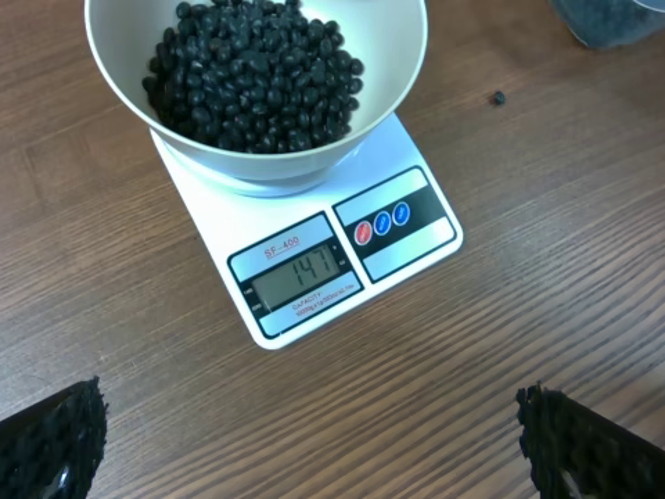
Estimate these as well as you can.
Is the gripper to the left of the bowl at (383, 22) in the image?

yep

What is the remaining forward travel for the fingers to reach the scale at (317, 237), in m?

0.183

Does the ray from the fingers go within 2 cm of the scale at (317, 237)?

nope

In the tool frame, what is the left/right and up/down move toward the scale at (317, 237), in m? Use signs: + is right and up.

(-0.004, -0.043)

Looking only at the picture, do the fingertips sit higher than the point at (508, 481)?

yep

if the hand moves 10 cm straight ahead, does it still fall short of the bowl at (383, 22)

yep

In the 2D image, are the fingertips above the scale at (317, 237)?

nope

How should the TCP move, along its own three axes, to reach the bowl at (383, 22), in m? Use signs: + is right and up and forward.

(0.035, 0.077, 0.227)

